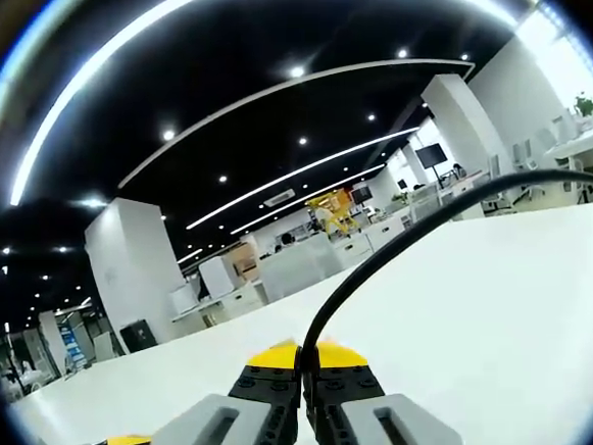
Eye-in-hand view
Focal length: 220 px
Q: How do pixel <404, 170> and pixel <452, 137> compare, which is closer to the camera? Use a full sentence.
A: Pixel <404, 170> and pixel <452, 137> differ in depth, and the closer of them is pixel <452, 137>.
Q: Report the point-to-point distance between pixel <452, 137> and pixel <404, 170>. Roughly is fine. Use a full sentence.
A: The straight-line distance between pixel <452, 137> and pixel <404, 170> is 2.1 m.
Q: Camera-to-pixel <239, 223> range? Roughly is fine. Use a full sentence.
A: The distance from the camera to pixel <239, 223> is 4.9 m.
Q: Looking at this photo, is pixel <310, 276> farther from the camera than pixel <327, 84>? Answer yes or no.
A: no
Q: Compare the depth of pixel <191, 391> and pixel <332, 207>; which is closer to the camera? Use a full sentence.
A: Comparing pixel <191, 391> with pixel <332, 207>, the nearer to the camera is pixel <191, 391>.
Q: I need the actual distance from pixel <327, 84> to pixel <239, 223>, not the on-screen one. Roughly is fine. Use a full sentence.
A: The vector from pixel <327, 84> to pixel <239, 223> has a length of 3.5 m.
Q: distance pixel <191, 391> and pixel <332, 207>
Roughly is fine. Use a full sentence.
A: From pixel <191, 391> to pixel <332, 207> it is 2.2 m.
